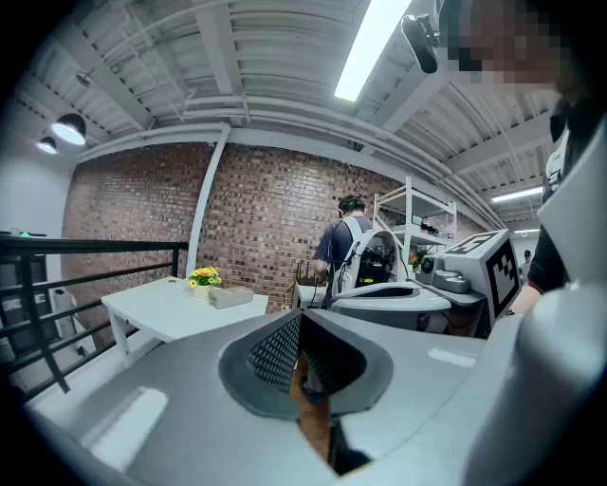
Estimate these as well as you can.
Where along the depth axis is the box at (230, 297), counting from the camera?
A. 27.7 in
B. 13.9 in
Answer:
A
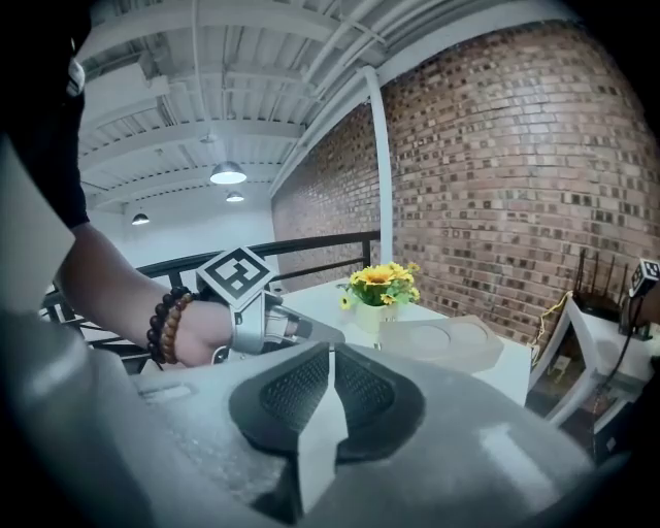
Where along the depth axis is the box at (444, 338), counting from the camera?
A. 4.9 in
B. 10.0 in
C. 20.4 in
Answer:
B
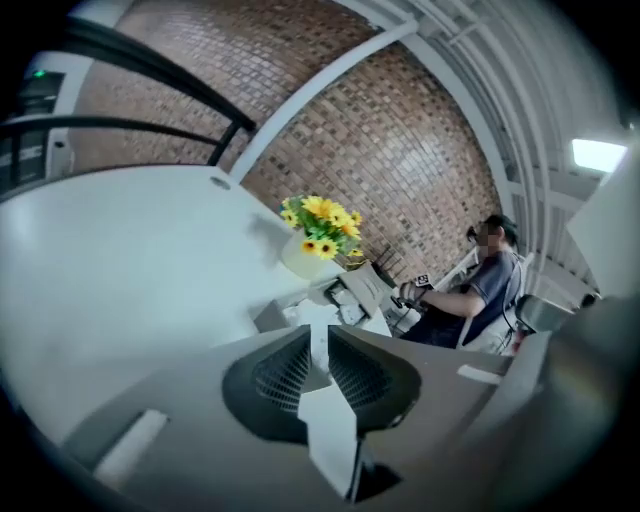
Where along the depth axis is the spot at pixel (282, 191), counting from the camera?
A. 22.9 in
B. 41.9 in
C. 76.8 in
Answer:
B
